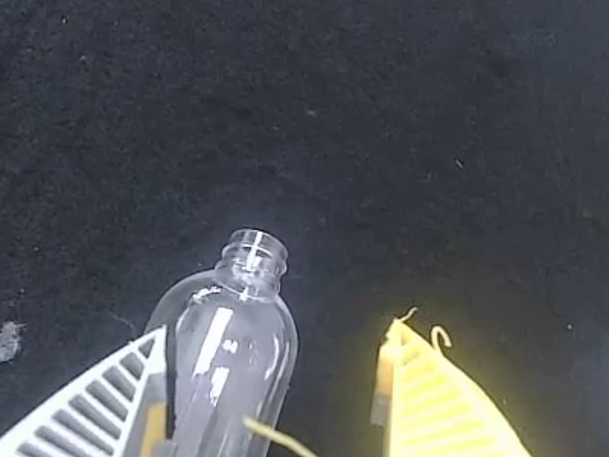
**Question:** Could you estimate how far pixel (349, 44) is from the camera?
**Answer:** Roughly 0.291m

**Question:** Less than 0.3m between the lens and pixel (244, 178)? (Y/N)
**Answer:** Y

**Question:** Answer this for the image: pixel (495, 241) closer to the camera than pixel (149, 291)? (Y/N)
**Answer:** N

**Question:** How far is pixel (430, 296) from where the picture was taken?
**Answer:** Roughly 0.252m

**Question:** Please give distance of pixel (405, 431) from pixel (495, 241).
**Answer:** Roughly 0.182m

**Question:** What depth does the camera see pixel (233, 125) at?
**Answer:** Roughly 0.250m

